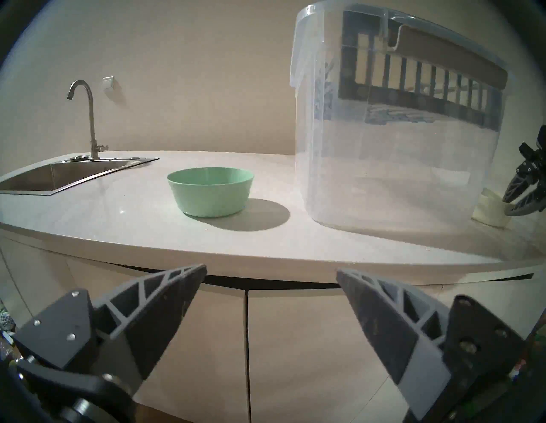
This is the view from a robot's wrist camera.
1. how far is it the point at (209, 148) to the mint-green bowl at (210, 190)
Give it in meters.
1.023 m
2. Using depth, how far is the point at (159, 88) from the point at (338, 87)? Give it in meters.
1.232 m
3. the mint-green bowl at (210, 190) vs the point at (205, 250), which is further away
The mint-green bowl at (210, 190)
